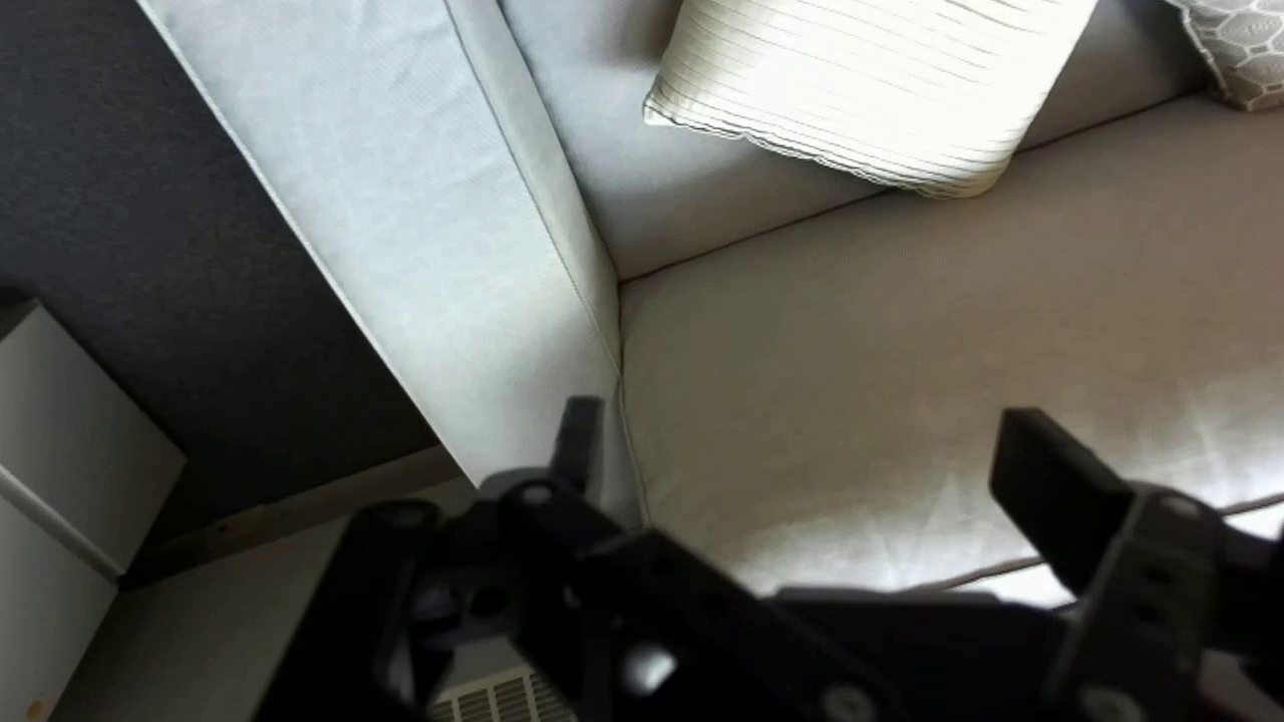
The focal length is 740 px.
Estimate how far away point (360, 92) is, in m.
0.652
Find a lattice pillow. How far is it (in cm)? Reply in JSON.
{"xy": [1244, 44], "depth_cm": 72.6}
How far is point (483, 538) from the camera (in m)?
0.112
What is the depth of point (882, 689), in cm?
7.0
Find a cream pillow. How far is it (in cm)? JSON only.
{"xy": [873, 90], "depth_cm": 67.7}
